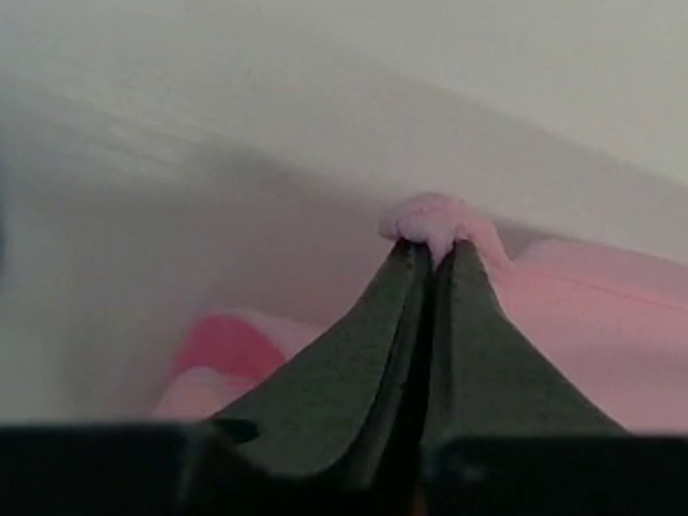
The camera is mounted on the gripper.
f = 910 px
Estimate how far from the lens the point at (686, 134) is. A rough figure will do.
267mm.
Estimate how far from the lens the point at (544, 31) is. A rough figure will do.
244mm.
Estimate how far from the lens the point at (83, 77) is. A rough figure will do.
202mm.
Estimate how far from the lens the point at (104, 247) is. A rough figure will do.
208mm.
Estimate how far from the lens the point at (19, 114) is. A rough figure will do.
199mm.
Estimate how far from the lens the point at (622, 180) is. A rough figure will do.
259mm.
